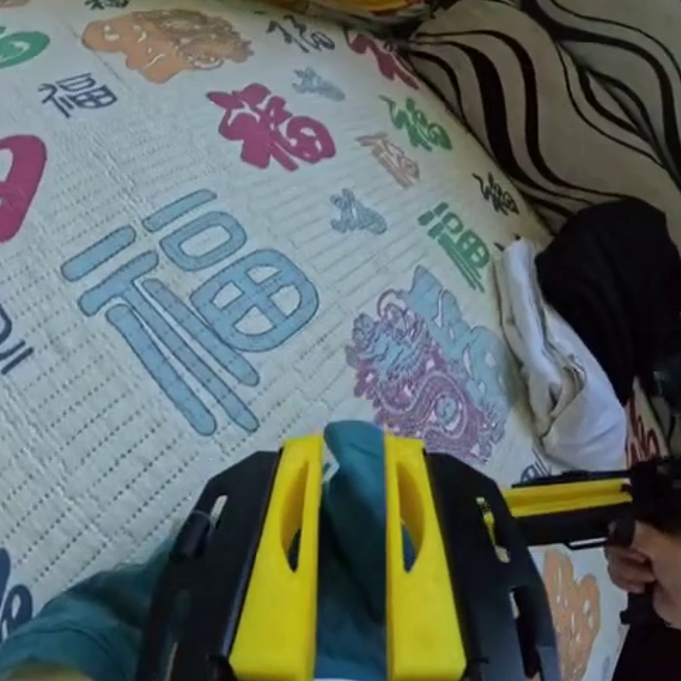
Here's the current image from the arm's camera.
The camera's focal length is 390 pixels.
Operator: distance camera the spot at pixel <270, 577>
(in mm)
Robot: It's about 69 mm away.
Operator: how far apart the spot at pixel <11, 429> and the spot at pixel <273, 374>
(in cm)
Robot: I'd say 17.5 cm.
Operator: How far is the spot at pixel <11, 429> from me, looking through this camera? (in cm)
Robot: 18.1 cm from the camera.
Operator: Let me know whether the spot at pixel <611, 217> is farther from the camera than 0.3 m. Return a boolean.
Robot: true
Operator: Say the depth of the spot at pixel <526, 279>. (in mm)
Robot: It's roughly 453 mm from the lens.
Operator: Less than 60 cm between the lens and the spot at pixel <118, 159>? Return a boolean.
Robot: true
